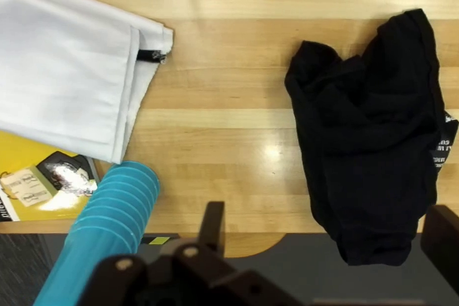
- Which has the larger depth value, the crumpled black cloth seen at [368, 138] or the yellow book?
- the yellow book
